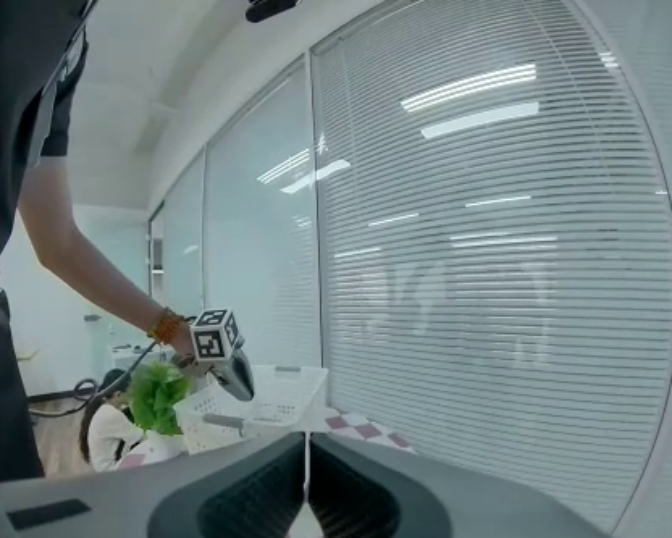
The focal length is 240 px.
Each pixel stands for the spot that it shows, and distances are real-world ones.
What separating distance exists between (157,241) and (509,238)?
12.531 feet

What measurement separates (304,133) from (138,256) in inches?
125.47

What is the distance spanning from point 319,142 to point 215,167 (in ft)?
3.418

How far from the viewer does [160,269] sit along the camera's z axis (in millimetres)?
2910

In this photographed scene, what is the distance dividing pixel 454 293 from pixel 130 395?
88.4 cm

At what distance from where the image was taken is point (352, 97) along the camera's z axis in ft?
3.111

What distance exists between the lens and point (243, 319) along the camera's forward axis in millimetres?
1287

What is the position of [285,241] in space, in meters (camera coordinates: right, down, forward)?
(-0.230, -0.129, 1.112)

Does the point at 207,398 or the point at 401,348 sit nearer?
the point at 207,398

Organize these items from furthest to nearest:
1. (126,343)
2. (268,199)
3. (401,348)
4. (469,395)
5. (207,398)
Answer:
1. (126,343)
2. (268,199)
3. (401,348)
4. (469,395)
5. (207,398)

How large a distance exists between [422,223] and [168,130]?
349.0cm

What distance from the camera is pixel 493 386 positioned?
0.550 m

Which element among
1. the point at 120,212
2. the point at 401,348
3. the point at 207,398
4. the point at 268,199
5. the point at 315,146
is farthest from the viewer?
the point at 120,212

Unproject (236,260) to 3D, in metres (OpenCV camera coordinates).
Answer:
(-0.576, -0.060, 1.370)

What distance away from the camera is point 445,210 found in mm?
699

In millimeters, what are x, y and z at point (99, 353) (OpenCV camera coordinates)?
(-3028, 940, 2186)

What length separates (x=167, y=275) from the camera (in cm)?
226.1

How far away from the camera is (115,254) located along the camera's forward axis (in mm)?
2620

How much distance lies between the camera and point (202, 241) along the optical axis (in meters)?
1.694

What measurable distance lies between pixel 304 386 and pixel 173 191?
2616 mm

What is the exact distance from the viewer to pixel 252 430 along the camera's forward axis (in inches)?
12.89

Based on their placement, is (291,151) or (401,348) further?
(291,151)

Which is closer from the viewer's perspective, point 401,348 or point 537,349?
point 537,349
